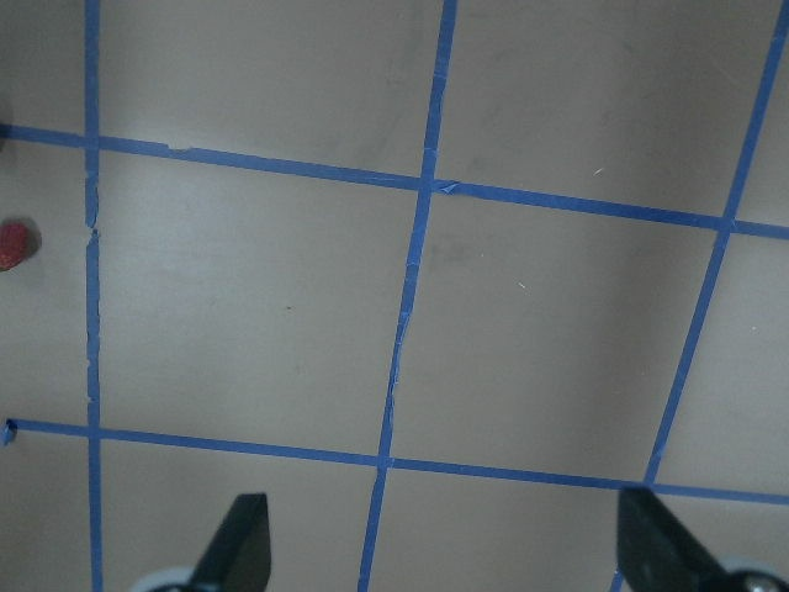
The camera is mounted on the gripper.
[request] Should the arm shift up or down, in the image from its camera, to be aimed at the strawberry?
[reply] up
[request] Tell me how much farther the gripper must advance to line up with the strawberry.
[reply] 25.8 centimeters
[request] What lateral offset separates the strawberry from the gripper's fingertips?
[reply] 29.2 centimeters to the left
